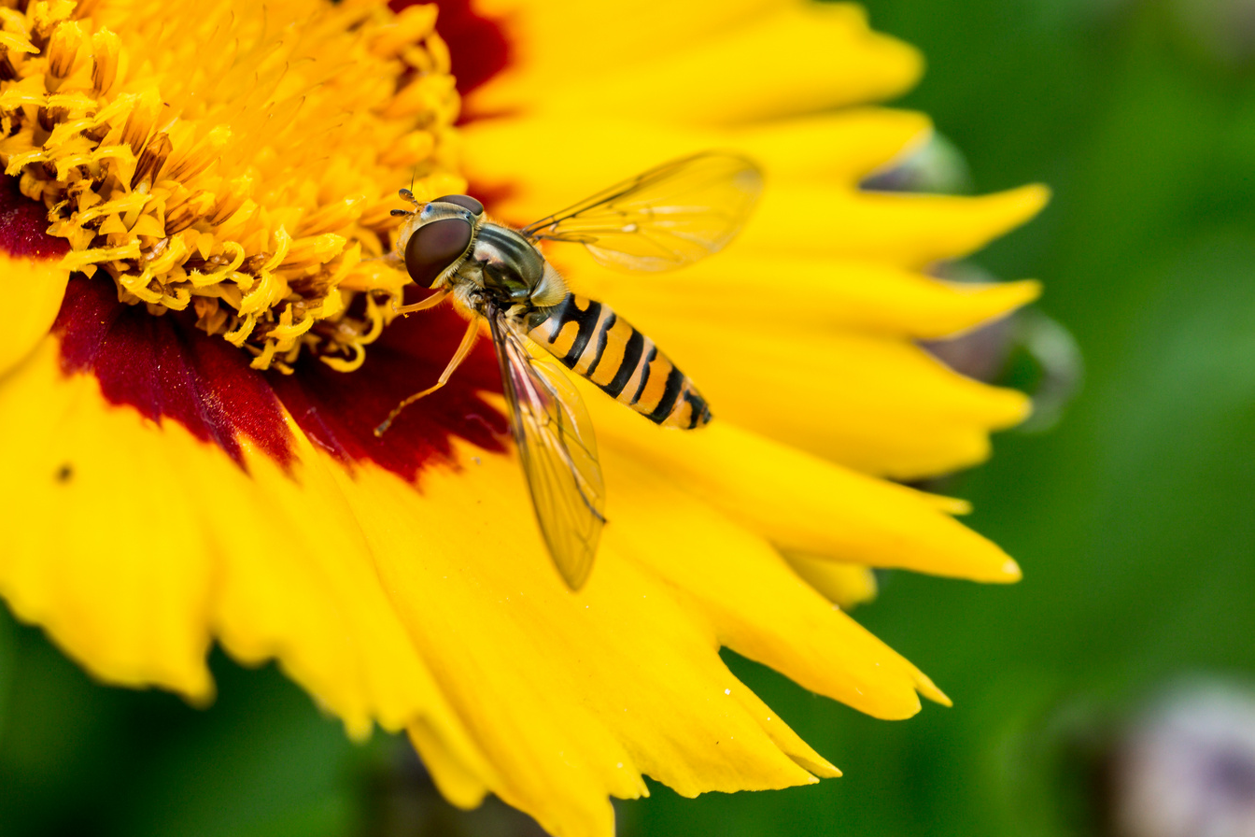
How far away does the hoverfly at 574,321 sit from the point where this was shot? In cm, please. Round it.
7 centimeters
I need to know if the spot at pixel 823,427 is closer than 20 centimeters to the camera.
yes
